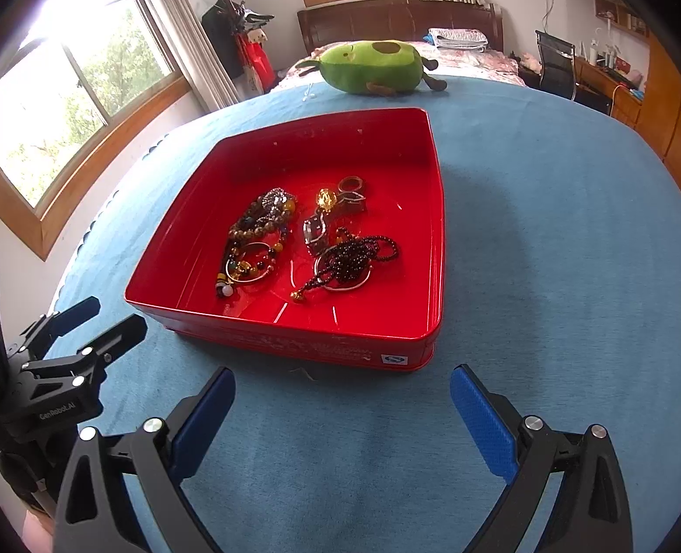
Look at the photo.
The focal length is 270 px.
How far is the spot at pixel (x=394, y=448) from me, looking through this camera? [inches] It's 5.7 in away.
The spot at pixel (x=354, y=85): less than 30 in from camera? Yes
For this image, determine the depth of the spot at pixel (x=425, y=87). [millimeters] About 387 mm.
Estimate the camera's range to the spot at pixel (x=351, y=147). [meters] Its depth is about 0.276 m.
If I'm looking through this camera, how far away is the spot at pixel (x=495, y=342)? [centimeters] 16.4 cm.
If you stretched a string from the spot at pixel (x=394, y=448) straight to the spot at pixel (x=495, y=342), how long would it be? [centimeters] Somewhere around 10.1 cm.
